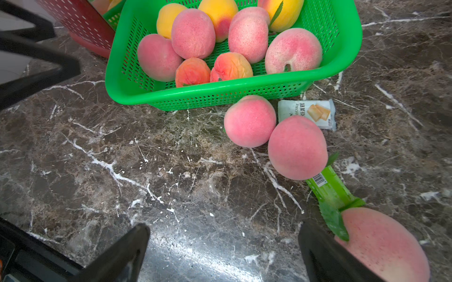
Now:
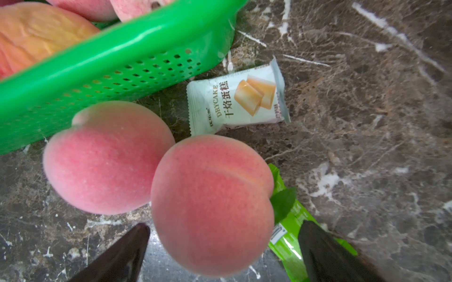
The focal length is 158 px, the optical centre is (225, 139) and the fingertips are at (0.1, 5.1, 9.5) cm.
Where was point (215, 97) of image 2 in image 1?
[296, 109]
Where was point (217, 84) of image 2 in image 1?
[298, 103]
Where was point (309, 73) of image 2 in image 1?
[348, 110]
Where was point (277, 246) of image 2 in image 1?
[320, 189]
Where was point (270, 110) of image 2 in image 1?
[325, 121]
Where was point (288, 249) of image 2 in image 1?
[326, 192]
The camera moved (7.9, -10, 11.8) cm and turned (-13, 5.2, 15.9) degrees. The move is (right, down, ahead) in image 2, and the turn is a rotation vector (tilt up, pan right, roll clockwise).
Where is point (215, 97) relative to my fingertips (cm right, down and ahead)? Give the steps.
Same point in image 1: (296, 109)
Lens distortion: small
Corrected for the turn = (296, 109) rotated by (13, -5.2, -15.9) degrees = (268, 54)
Parallax in x = 268 - 215 = 53 px
Pixels from centre = 268 - 225 = 43 px
Depth = (focal length * move right - pixels from centre * move ahead) / parallax = (158 * 7.9 - 43 * 11.8) / 53 = (1248.2 - 507.4) / 53 = 740.8 / 53 = 14.0 cm
Right of the camera ≈ -0.9 cm
Down from the camera ≈ -3.5 cm
From the fingertips = (right, down, depth) - fingertips = (-0.9, -3.5, 14.0) - (0.1, 5.1, 9.5) = (-1.0, -8.6, 4.5) cm
Would closing now pinch that exact spot? no
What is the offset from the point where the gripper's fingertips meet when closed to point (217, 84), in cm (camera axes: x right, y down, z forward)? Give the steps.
Same point in image 1: (298, 103)
Lens distortion: small
Corrected for the turn = (298, 103) rotated by (13, -5.2, -15.9) degrees = (269, 46)
Parallax in x = 269 - 217 = 52 px
Pixels from centre = 269 - 225 = 44 px
Depth = (focal length * move right - pixels from centre * move ahead) / parallax = (158 * 7.9 - 44 * 11.8) / 52 = (1248.2 - 519.2) / 52 = 729 / 52 = 14.0 cm
Right of the camera ≈ -0.7 cm
Down from the camera ≈ -4.6 cm
From the fingertips = (right, down, depth) - fingertips = (-0.7, -4.6, 14.0) - (0.1, 5.1, 9.5) = (-0.8, -9.7, 4.5) cm
Would closing now pinch that exact spot? no
